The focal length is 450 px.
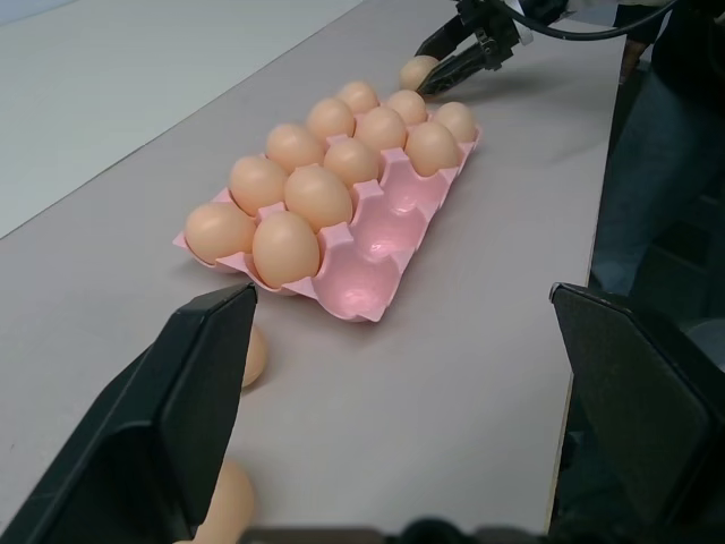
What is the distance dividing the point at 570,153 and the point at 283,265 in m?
0.29

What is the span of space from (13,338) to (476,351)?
0.26 meters

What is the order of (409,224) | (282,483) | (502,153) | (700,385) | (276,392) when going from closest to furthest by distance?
(700,385) → (282,483) → (276,392) → (409,224) → (502,153)

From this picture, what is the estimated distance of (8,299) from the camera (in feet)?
0.88

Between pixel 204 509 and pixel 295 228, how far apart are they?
0.633 feet

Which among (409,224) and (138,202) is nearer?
(409,224)

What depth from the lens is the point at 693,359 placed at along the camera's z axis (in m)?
0.07

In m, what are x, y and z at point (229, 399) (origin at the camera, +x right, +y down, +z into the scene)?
(-0.025, 0.023, 0.083)

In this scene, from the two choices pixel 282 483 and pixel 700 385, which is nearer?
pixel 700 385

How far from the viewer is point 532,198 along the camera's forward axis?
348mm

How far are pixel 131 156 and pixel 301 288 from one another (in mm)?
237

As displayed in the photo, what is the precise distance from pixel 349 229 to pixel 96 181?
0.22m

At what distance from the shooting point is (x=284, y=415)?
0.22 meters

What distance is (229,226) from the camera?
10.20 inches

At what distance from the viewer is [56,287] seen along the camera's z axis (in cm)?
27.6

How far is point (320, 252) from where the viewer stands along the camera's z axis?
10.43 inches

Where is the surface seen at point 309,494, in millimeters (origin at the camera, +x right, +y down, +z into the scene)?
(-23, 97, 196)

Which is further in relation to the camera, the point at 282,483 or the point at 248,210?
the point at 248,210

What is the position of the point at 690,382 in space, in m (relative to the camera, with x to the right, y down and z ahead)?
(0.047, 0.016, 0.063)

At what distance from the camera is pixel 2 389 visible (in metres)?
0.23

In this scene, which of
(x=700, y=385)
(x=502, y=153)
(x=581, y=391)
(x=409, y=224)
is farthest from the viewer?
(x=502, y=153)

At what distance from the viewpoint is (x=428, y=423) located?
0.719 feet

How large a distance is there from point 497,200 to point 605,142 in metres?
0.14
